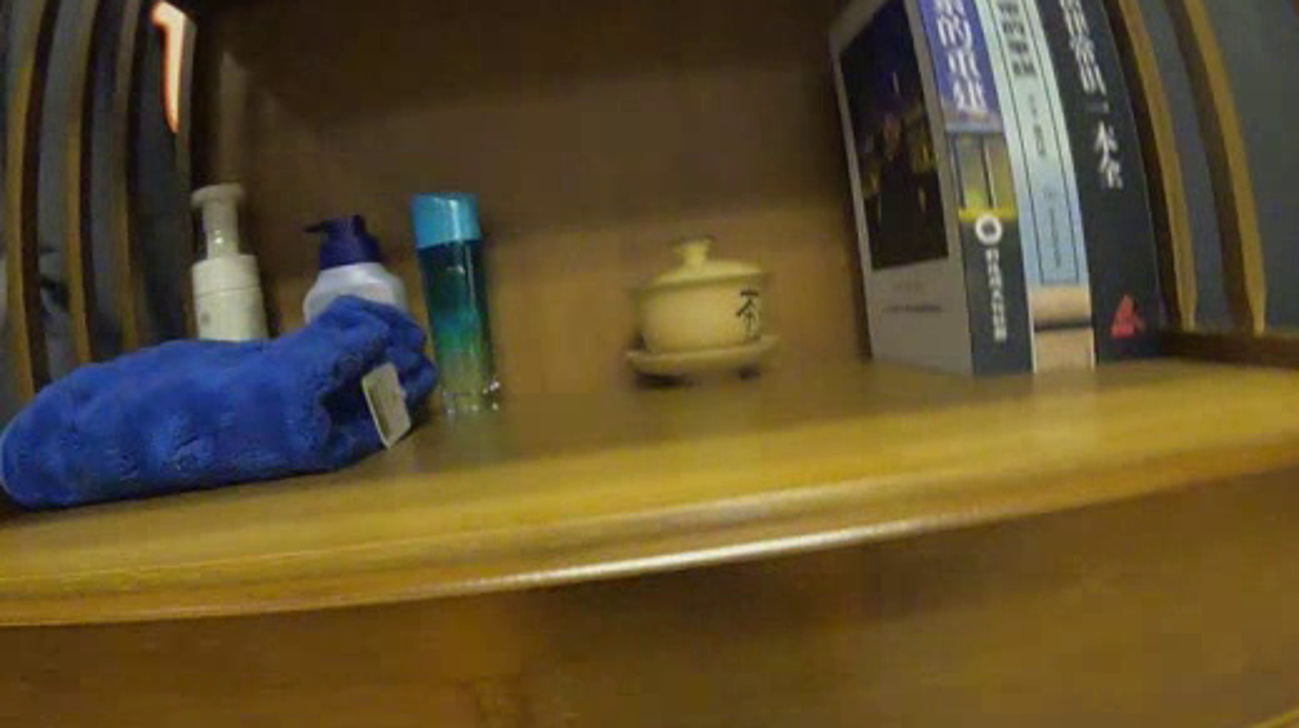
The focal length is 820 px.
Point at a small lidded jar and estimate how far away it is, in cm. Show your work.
Position in the image: (699, 311)
Edges: (637, 318), (766, 304)
Apparent size = sqrt((766 - 637)^2 + (318 - 304)^2) = 130 px
Physical size: about 7.2 cm
Distance from the camera = focal length * physical size / apparent size = 820 * 7.2 / 130 = 45.4 cm
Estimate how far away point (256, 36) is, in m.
0.45
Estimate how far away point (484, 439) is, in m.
0.34
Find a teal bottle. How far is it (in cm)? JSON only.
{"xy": [454, 301], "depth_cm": 46.2}
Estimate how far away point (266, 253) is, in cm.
48.8
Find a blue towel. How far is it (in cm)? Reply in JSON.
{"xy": [206, 411], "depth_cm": 27.0}
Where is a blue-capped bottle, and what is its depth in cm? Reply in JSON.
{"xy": [354, 263], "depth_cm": 45.1}
